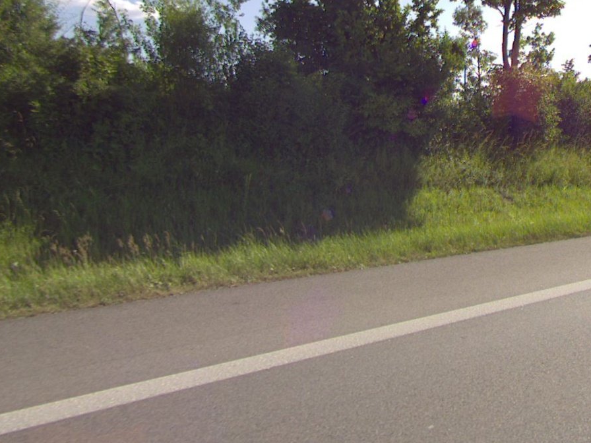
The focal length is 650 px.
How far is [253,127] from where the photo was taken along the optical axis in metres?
13.3

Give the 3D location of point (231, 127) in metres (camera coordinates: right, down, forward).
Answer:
(-1.26, -1.81, 13.16)

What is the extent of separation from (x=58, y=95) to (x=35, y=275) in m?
4.23

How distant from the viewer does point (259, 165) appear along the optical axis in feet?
42.5

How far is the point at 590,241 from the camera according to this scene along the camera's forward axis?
11.0 m

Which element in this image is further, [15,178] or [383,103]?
[383,103]

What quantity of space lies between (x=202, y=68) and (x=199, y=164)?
77.4 inches

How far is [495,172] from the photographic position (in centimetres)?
1666

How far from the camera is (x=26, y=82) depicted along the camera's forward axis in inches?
419

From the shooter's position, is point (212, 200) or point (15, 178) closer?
point (15, 178)

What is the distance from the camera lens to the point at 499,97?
18.6 metres

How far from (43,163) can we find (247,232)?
10.8ft

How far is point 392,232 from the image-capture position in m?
12.2

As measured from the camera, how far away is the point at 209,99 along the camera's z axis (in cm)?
1282

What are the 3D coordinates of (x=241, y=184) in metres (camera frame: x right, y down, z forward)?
(-0.97, -0.65, 12.17)

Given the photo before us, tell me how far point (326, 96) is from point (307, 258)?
18.4ft

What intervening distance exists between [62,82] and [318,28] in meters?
9.14

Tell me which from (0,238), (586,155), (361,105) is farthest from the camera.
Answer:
(586,155)

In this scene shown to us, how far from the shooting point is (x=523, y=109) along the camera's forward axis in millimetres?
18456

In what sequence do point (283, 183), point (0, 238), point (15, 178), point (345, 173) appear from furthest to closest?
point (345, 173)
point (283, 183)
point (15, 178)
point (0, 238)

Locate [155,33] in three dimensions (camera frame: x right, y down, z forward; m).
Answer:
(-2.67, -3.49, 12.74)

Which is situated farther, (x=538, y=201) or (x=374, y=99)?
(x=538, y=201)

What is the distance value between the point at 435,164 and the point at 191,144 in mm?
5963
